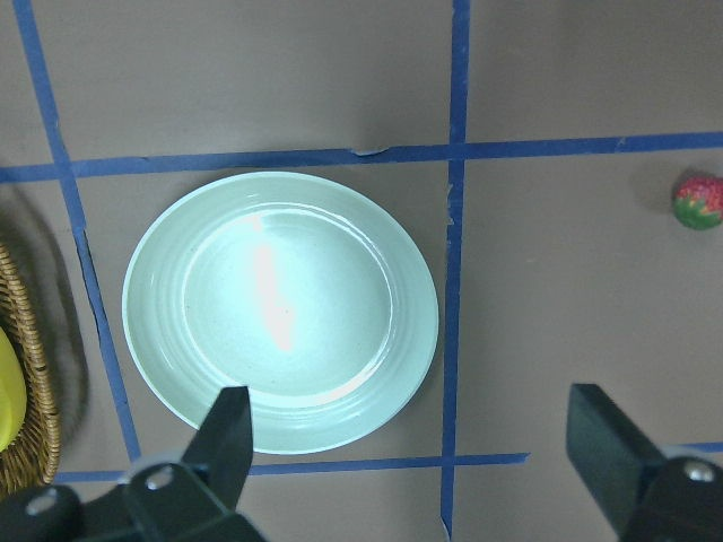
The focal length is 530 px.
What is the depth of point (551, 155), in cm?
32.0
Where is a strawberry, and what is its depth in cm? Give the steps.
Pixel: (698, 197)
Edge pixels: (698, 177), (698, 229)
Size in the image = 229 − 177 = 52 px
Physical size ≈ 3.1 cm
Distance from the camera = focal length × physical size ÷ size in the image = 530 × 3.1 ÷ 52 = 31.6 cm
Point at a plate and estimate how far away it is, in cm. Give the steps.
Pixel: (275, 282)
Edge pixels: (133, 254), (428, 367)
Size in the image = √((428 − 133)² + (367 − 254)²) = 316 px
Physical size ≈ 19.5 cm
Distance from the camera = focal length × physical size ÷ size in the image = 530 × 19.5 ÷ 316 = 32.7 cm
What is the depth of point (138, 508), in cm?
9.0
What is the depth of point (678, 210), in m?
0.32
